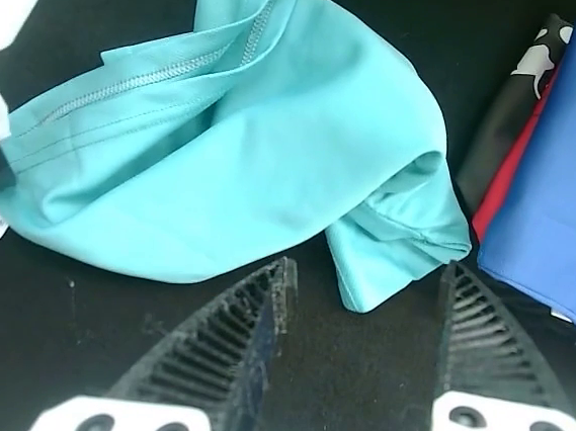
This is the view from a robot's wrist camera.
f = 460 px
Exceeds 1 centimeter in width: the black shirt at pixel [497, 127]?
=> Yep
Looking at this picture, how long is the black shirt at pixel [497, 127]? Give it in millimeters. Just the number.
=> 129
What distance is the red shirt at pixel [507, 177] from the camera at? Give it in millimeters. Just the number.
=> 266
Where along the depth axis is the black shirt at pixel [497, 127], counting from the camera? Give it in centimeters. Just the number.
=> 28.3
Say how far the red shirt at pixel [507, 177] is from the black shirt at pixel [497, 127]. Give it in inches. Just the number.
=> 1.4
